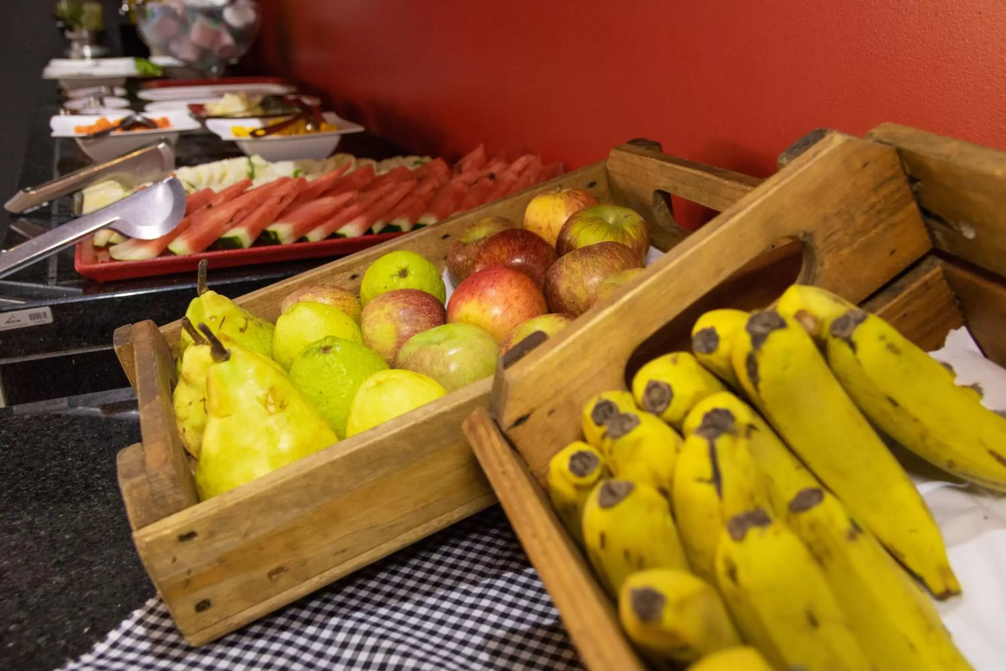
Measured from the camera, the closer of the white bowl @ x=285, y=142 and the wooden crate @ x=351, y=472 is the wooden crate.
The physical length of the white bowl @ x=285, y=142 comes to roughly 22.5 centimeters.
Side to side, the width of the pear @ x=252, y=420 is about 7.6 centimeters.
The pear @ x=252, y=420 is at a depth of 57.4 centimeters.
